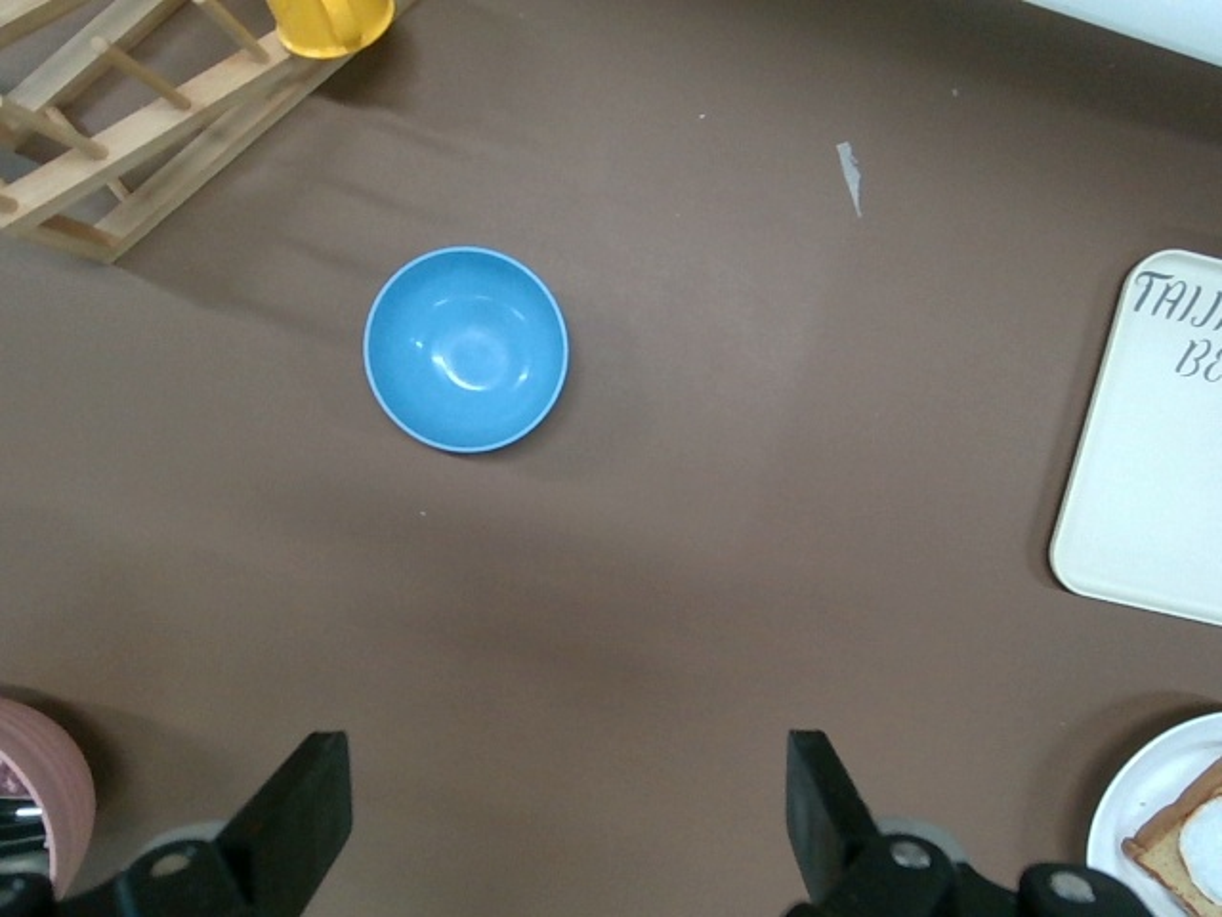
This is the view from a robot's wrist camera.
**Question:** Is the width of the blue bowl seen at x=464, y=333 above 6 centimeters?
[A] No
[B] Yes
**Answer:** B

**Question:** Do you think the plate seen at x=1156, y=774 or the wooden rack is closer to the camera?
[A] the wooden rack
[B] the plate
**Answer:** A

**Question:** Depth estimate for the pink bowl seen at x=41, y=753, please.
[A] 30.5 centimeters
[B] 80.1 centimeters
[C] 49.4 centimeters
[D] 18.8 centimeters
**Answer:** C

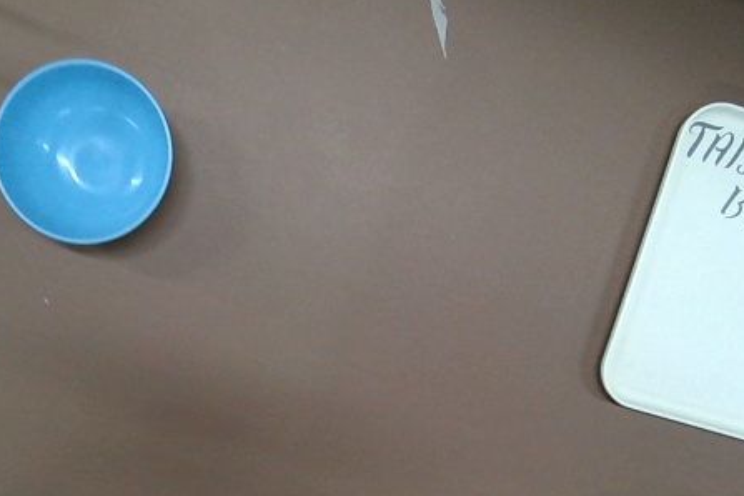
**Question:** Depth estimate for the blue bowl, please.
[A] 32.2 centimeters
[B] 51.3 centimeters
**Answer:** B

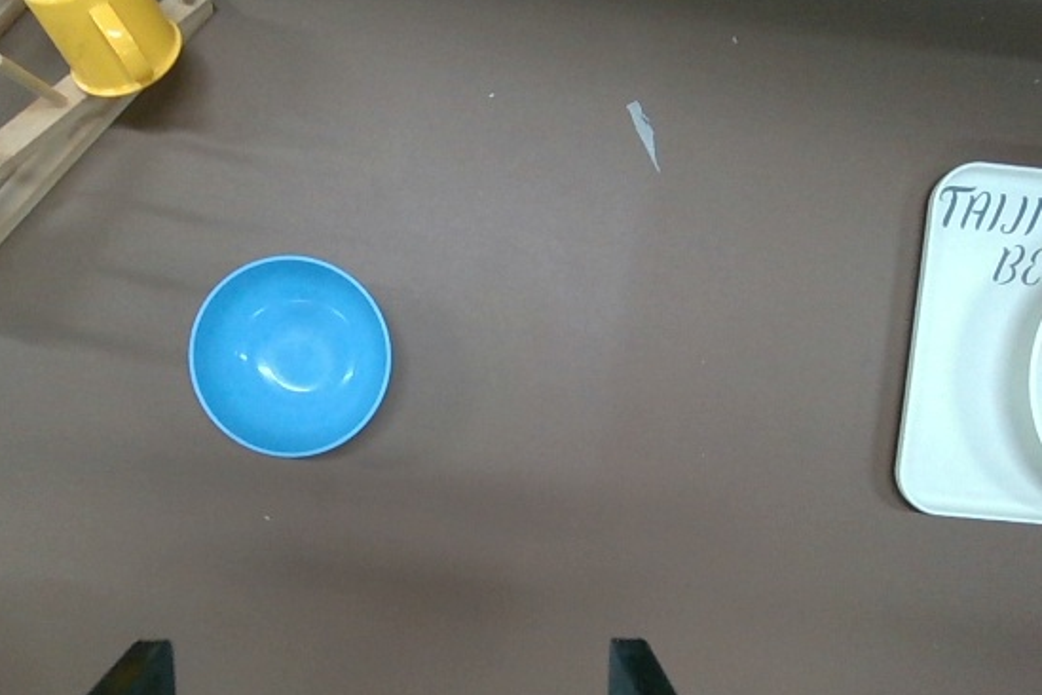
**Question:** Depth estimate for the blue bowl, please.
[A] 32.6 centimeters
[B] 84.8 centimeters
[C] 20.2 centimeters
[D] 52.6 centimeters
**Answer:** D

